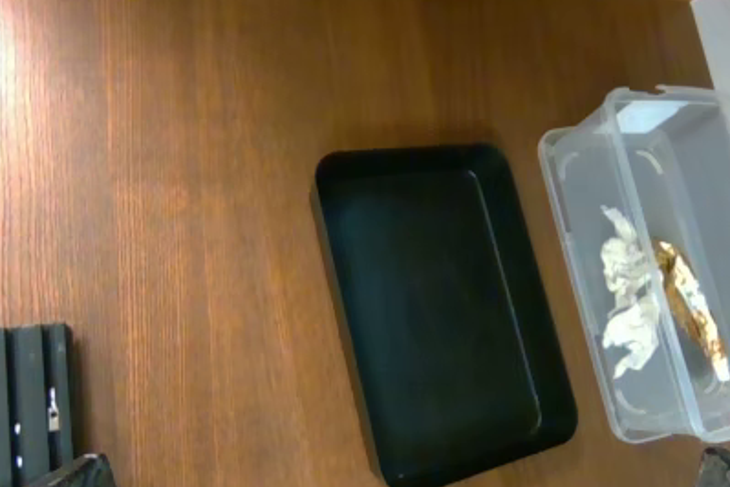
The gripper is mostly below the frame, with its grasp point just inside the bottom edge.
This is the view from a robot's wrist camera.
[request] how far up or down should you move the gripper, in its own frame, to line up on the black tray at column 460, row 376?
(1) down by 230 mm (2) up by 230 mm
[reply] 1
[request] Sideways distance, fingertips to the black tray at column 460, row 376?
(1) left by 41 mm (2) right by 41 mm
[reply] 2
